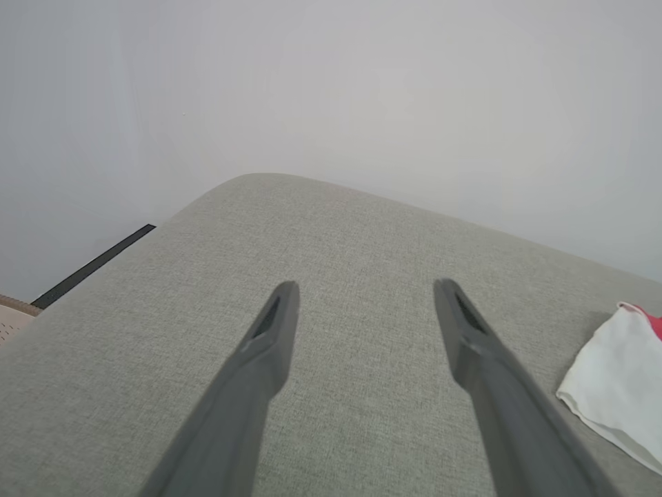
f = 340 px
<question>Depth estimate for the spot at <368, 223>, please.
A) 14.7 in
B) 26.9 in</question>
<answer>A</answer>
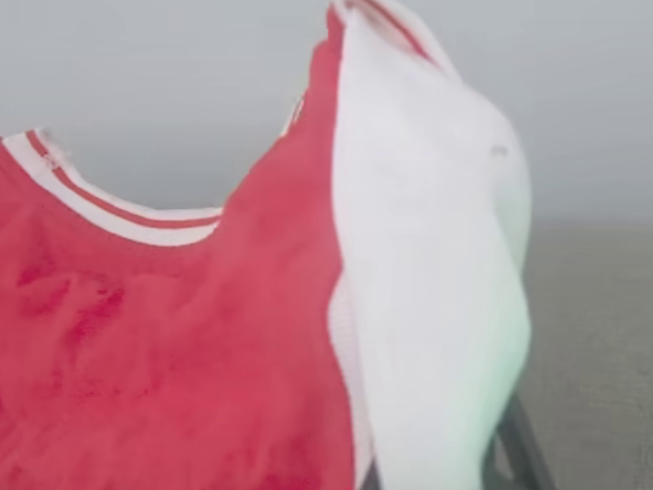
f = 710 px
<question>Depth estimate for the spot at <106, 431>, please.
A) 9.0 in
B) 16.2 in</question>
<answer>A</answer>
